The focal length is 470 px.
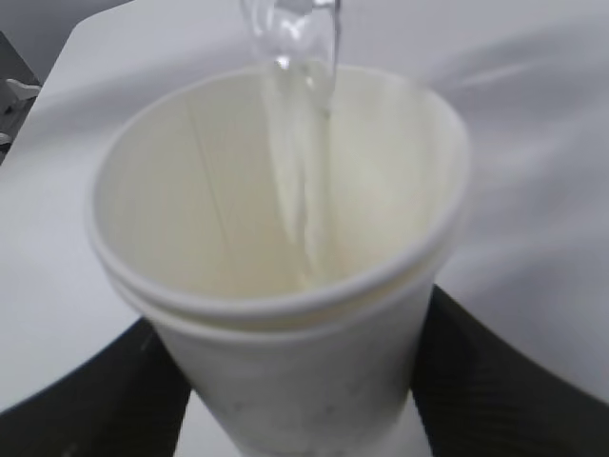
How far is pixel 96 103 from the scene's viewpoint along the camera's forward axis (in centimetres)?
41.8

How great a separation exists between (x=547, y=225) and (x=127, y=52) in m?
0.442

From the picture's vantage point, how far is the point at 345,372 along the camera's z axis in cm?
8.2

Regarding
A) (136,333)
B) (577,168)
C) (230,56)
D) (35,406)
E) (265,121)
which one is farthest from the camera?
(230,56)

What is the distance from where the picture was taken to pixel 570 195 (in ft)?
0.690

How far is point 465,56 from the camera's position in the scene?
1.030 feet

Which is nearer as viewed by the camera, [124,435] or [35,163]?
[124,435]

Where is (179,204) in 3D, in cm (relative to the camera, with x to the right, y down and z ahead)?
(-3.1, -0.2, 11.4)

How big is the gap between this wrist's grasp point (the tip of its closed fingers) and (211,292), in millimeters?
28

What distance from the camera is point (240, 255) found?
0.137 metres

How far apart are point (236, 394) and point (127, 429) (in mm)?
21

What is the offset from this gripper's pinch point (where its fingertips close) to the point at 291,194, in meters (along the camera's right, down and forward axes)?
(-0.003, -0.030, 0.010)

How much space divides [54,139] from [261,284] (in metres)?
0.320

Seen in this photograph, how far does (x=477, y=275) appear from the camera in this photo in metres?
0.195

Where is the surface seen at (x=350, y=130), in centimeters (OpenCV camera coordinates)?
(1.1, -2.0, 11.3)

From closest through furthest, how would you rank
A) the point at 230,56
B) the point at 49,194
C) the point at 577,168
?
the point at 577,168, the point at 49,194, the point at 230,56

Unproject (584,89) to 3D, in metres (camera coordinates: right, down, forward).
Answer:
(0.152, -0.067, 0.258)

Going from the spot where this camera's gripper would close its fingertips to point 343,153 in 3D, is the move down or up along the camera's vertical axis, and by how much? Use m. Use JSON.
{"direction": "up", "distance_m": 0.040}

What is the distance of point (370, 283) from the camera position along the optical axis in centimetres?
7.0

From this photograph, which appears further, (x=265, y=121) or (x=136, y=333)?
(x=265, y=121)

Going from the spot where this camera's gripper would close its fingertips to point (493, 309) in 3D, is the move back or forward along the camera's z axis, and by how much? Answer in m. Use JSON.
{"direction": "forward", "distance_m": 0.061}

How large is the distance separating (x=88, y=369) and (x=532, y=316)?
155 mm

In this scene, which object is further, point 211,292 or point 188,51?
point 188,51

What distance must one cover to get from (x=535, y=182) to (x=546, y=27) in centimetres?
15.0

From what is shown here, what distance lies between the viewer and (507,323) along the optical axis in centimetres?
17.7

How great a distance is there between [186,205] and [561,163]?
0.617ft

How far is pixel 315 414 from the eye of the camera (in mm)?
92
